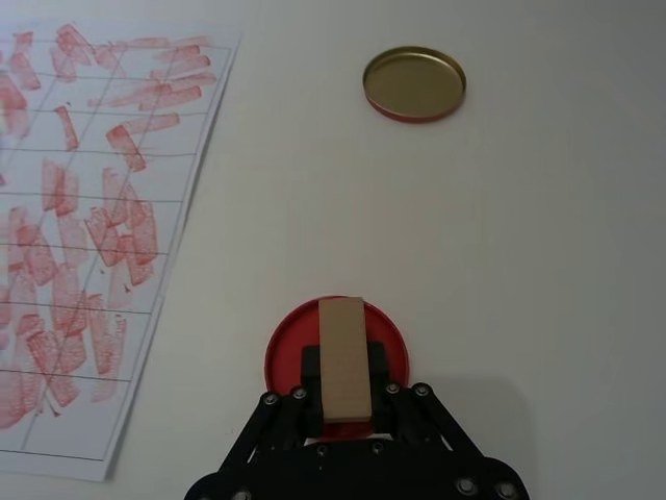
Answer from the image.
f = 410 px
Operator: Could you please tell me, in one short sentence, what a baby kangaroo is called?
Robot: A baby kangaroo is called a joey.
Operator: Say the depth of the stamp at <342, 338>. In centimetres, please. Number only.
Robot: 15.2
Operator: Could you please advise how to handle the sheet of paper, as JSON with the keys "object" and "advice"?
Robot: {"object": "sheet of paper", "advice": "Lift it gently by a clean edge to avoid creasing it or smudging the marks."}
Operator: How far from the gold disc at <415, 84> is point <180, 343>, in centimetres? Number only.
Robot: 20.4
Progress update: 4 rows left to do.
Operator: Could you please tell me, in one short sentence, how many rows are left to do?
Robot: There are 4 rows left to do.
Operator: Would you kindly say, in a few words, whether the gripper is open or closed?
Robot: Closed around a block
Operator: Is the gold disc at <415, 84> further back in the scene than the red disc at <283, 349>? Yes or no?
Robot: Yes.
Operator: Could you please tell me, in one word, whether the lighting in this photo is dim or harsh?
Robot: Dim
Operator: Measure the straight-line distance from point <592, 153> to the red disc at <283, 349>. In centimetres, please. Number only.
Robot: 20.4
